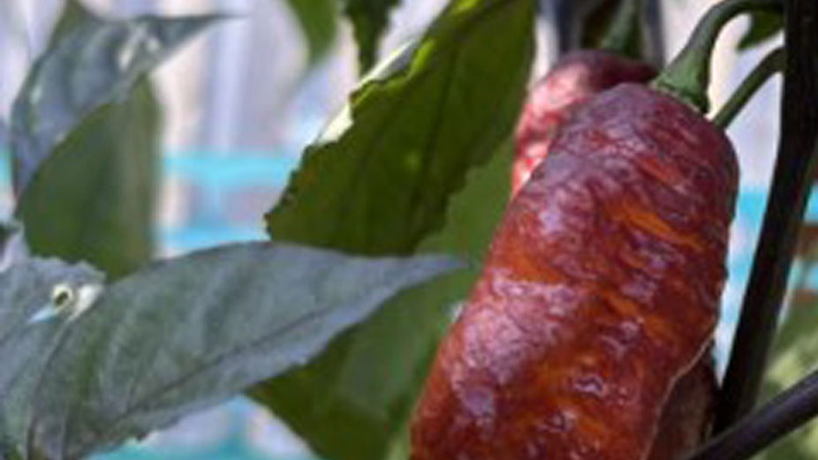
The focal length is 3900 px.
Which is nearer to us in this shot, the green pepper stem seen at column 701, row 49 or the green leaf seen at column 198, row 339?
The green leaf.
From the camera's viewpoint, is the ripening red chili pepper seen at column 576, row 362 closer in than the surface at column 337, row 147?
Yep.
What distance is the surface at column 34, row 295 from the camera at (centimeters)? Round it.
About 49 cm.
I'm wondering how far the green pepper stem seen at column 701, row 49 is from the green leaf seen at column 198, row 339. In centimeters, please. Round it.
About 11 cm.
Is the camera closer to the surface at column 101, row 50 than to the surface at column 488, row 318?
Nope.
